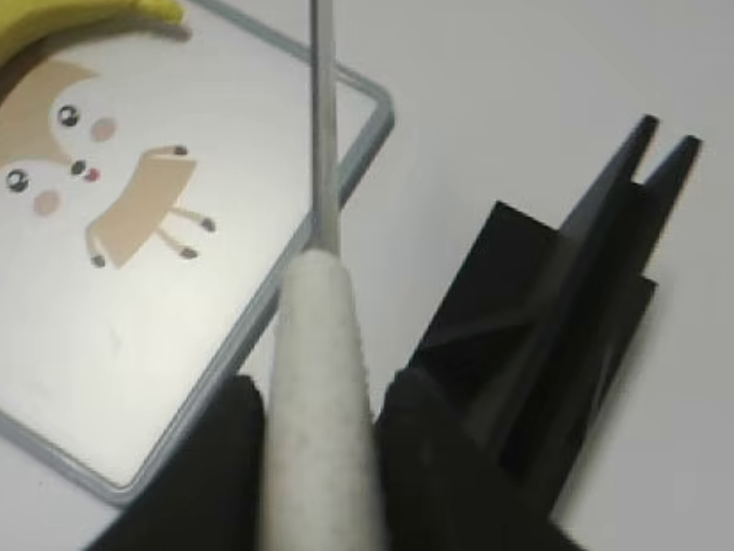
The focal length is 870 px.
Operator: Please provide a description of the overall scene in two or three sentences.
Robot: A light-coloured surface holds a pale board with a grey rim, decorated with a cartoon animal, and a yellow, banana-like object rests on the board. To the right stands a black object with two upright prongs. In the foreground, dark gripper fingers hold a tool with a white handle and a thin metal part.
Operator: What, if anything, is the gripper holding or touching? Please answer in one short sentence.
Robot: The gripper is holding a tool with a white handle and a thin metal part.
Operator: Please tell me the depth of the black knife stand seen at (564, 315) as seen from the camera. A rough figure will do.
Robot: Somewhere near 0.26 m.
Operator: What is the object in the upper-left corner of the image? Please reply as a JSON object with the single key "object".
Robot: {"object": "banana"}
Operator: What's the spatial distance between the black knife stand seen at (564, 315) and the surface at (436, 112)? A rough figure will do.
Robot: The distance is about 0.17 m.
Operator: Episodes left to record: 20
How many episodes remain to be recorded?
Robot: 20 episodes
